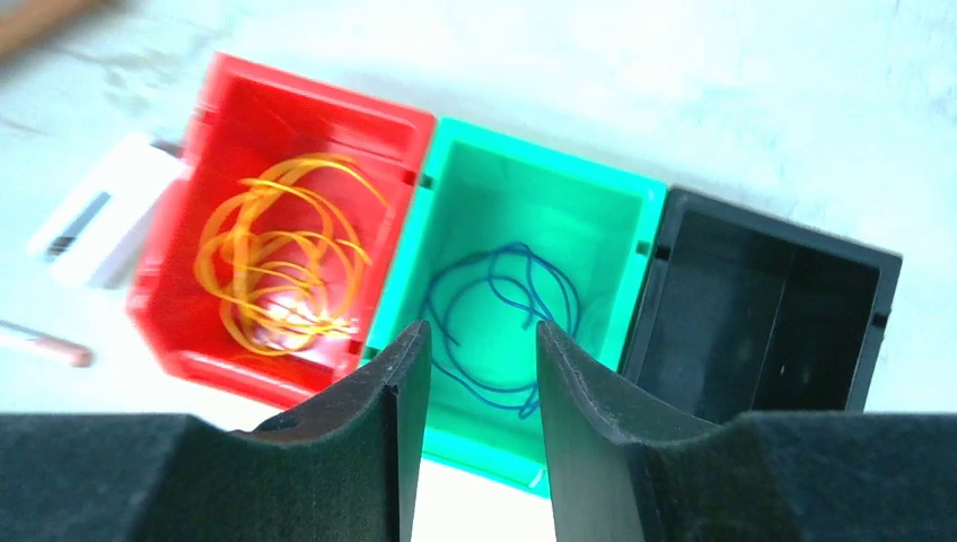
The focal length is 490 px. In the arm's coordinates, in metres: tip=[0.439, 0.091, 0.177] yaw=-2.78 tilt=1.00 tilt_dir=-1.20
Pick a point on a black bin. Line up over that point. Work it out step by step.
Black bin: pixel (758, 322)
Where the gripper would land: (488, 329)
Gap right in the picture ~ 0.174 m
Gap up in the picture ~ 0.004 m
Picture right, in the arm's axes = (cos(yaw), sin(yaw)) = (cos(-2.78), sin(-2.78)) = (-0.935, -0.354)
Picture up, in the arm's axes = (-sin(yaw), cos(yaw)) = (0.354, -0.935)
Move = gap right * picture right + gap up * picture up = 0.174 * (-0.935, -0.354) + 0.004 * (0.354, -0.935) = (-0.161, -0.065) m
Goal = tip + move = (0.439, 0.091) + (-0.161, -0.065) = (0.278, 0.026) m
Length of the move = sqrt((-0.161)**2 + (-0.065)**2) = 0.174 m
Lined up before the move (within 0.02 m)? 0.174 >= 0.02, so no
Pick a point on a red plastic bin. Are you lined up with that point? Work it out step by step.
Red plastic bin: pixel (273, 115)
Where the gripper would land: (488, 329)
Gap right in the picture ~ -0.123 m
Gap up in the picture ~ 0.121 m
Picture right, in the arm's axes = (cos(yaw), sin(yaw)) = (cos(-2.78), sin(-2.78)) = (-0.935, -0.354)
Picture up, in the arm's axes = (-sin(yaw), cos(yaw)) = (0.354, -0.935)
Move = gap right * picture right + gap up * picture up = -0.123 * (-0.935, -0.354) + 0.121 * (0.354, -0.935) = (0.158, -0.070) m
Goal = tip + move = (0.439, 0.091) + (0.158, -0.070) = (0.597, 0.021) m
Length of the move = sqrt(0.158**2 + (-0.070)**2) = 0.173 m
Lined up (within 0.02 m)? 0.173 >= 0.02, so no
